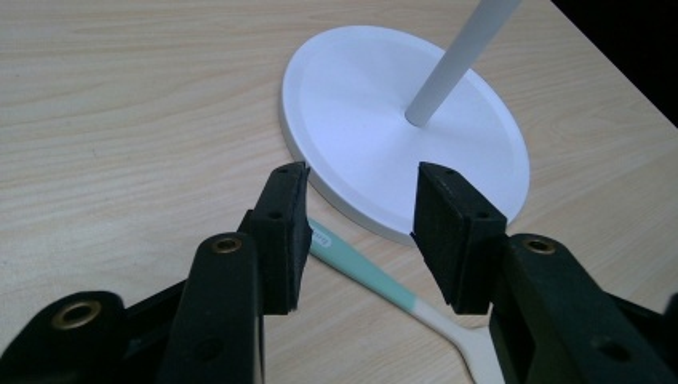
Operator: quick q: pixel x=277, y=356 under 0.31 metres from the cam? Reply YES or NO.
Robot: YES.
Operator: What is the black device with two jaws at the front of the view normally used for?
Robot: It is normally used for grasping and holding objects.
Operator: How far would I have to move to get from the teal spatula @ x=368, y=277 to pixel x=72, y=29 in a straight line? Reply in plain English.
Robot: Just about 0.249 metres.
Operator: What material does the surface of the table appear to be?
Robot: Light wood or wood-effect laminate
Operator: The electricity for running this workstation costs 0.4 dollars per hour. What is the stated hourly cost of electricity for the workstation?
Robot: The stated cost is 0.4 dollars per hour.
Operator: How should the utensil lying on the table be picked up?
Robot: Gently, by its teal handle
